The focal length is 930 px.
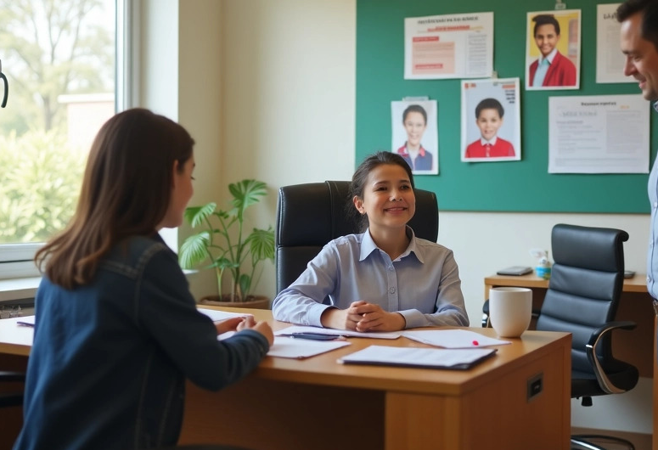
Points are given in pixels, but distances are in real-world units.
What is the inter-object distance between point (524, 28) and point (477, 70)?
294 mm

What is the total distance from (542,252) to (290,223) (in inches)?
63.9

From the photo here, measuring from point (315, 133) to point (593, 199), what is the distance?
147cm

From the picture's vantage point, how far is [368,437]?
2312 millimetres

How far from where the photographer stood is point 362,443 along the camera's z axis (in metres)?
2.33

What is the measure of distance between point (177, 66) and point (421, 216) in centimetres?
215

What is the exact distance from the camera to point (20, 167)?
4178 millimetres

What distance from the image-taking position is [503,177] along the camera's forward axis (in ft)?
14.3

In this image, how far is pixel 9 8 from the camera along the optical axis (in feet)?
13.4

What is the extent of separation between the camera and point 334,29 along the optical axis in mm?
4759

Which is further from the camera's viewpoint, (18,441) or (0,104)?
(0,104)

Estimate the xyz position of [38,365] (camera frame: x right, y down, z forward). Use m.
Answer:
(-0.51, 0.25, 1.68)

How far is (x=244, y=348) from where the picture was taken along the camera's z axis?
69.1 inches

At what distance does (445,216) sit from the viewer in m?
4.53

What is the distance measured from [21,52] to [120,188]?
2726 mm

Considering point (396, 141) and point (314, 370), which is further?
point (396, 141)

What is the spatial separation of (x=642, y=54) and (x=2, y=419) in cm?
179

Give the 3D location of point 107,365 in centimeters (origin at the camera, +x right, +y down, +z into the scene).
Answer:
(-38, 24, 161)

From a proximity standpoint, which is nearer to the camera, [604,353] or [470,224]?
[604,353]

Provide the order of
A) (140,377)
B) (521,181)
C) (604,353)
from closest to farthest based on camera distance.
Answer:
(140,377) < (604,353) < (521,181)

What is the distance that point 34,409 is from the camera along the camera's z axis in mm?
1643

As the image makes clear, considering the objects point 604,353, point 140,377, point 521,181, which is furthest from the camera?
point 521,181

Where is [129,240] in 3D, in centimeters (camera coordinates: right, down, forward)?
(-35, 3, 165)
